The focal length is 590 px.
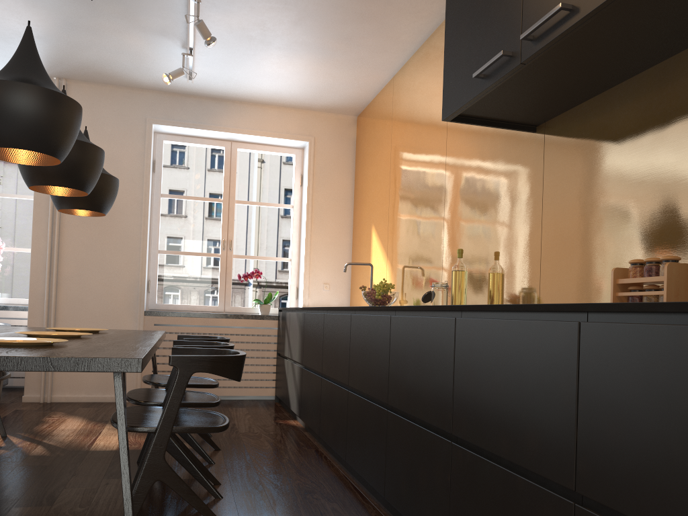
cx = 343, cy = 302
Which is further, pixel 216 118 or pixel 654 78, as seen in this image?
pixel 216 118

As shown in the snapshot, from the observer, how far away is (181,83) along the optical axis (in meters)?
5.14

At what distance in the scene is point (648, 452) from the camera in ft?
3.66

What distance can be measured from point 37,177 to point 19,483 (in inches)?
56.9

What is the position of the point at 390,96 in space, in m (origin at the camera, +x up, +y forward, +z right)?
(1.69, 4.88, 0.38)

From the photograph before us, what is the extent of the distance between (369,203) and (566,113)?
9.36 ft

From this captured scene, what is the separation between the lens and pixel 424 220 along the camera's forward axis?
13.3 ft

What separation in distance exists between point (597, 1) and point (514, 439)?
4.06 feet

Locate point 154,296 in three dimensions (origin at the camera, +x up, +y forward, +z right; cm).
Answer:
(6, 555, -177)

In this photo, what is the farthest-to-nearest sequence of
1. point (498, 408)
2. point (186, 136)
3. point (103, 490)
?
point (186, 136), point (103, 490), point (498, 408)

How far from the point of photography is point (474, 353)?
1802 mm

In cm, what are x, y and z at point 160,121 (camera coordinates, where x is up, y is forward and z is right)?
(163, 534, -165)

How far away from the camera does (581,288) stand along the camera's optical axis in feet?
7.93

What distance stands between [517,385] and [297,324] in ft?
10.3

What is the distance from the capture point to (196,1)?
368 cm

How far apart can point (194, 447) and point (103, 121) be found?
3.36 meters

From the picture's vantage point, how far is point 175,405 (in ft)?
7.17

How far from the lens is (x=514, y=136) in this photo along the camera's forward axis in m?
2.96

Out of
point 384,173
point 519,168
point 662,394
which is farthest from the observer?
point 384,173

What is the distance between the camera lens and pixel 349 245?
5801mm

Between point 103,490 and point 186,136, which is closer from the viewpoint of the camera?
point 103,490

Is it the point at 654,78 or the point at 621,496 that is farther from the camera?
the point at 654,78

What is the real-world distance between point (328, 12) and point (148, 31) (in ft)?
4.37
